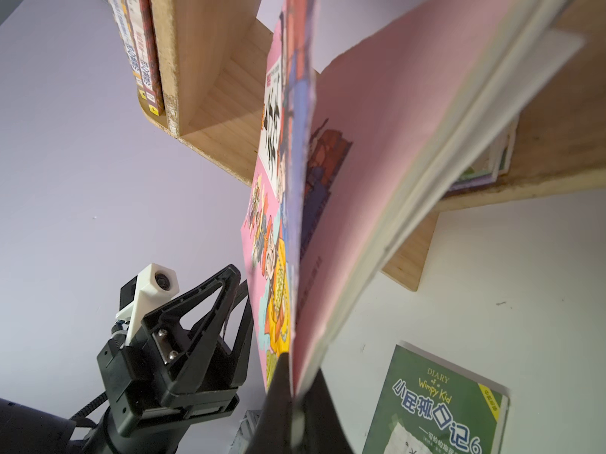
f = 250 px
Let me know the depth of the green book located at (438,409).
31.2 cm.
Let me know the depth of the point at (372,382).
41.7 cm.
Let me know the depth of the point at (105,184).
61.1 cm.
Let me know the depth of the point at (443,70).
6.1 cm.
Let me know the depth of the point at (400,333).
41.3 cm.
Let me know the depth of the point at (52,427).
17.4 cm.
